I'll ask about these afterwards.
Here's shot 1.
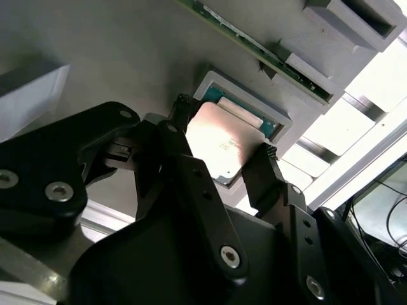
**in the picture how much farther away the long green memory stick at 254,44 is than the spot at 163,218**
around 4.8 cm

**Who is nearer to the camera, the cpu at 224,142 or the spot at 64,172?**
the spot at 64,172

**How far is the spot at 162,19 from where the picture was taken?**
around 12.8 cm

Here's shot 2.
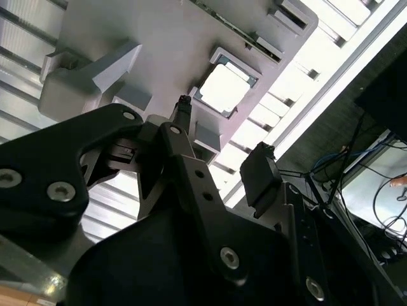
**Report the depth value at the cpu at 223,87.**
around 26.9 cm

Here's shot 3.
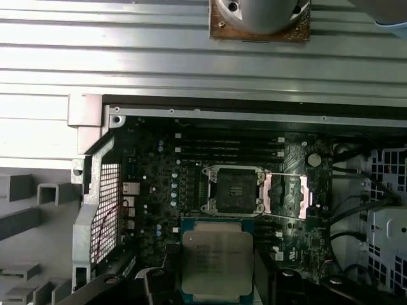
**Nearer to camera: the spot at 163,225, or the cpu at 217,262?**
the cpu at 217,262

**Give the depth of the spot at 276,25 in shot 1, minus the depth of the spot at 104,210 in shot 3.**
-14.1 cm

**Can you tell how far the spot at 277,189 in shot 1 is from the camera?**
around 12.2 cm

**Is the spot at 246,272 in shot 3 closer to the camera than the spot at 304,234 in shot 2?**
no

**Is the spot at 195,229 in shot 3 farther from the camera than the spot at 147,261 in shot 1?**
yes

